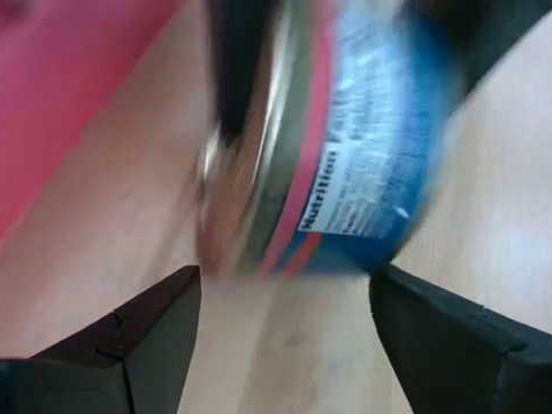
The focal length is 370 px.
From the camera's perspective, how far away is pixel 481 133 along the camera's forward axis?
7.74 inches

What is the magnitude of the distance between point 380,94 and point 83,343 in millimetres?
76

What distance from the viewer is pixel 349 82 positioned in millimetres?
81

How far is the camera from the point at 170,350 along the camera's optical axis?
0.252ft

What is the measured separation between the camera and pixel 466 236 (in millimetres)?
173

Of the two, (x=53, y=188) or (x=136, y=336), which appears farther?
(x=53, y=188)

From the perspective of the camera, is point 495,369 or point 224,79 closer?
point 495,369

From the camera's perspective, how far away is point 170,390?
0.078 meters

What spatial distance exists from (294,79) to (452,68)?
0.043 meters

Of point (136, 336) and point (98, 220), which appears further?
point (98, 220)

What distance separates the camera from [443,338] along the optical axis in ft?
0.242

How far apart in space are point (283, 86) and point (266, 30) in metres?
0.014

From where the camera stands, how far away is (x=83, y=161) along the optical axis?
0.137 metres

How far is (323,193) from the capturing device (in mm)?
81

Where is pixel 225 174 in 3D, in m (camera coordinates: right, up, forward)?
(-0.013, 0.008, 0.095)

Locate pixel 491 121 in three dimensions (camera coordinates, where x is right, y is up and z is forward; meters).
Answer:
(0.111, 0.045, 0.201)

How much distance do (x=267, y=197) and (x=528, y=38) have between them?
23.4 centimetres

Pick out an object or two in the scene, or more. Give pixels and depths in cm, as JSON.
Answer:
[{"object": "blue-and-red labelled metal can", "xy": [337, 151], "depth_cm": 8.0}]
